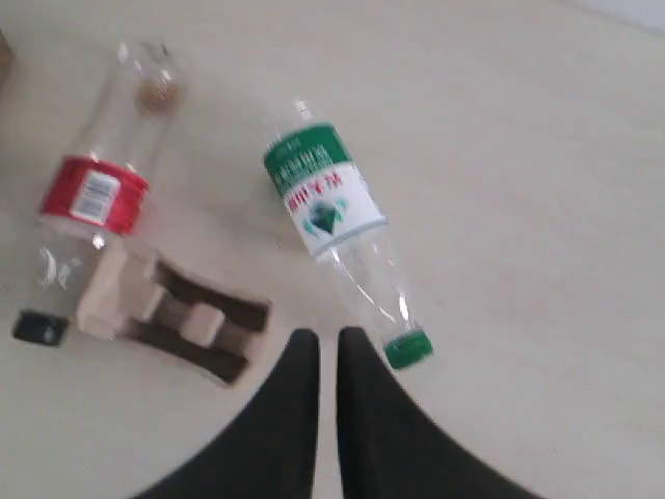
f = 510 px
Prompt: How much distance separates the camera from the surface at 374,271 (cm)? Number only.
Response: 41.2

Prompt: Tell me the distance from the viewpoint to the surface at 636,59. Give it in cm. Number only.
Response: 50.9

Prompt: Give me the range from the camera to the surface at 112,106. Give it in cm. Number only.
Response: 43.8

Prompt: please estimate depth for the surface at 538,353
Give it in cm. Number only.
Response: 40.7

Prompt: depth from camera for the surface at 221,108
Give it in cm. Number only.
Response: 44.7

Prompt: Please verify whether the lens is less than 30 cm from the surface at 283,66.
Response: No

Prompt: Could you work out the distance between the surface at 112,106 and the surface at 538,353 (cm)? Number only.
Response: 40.4

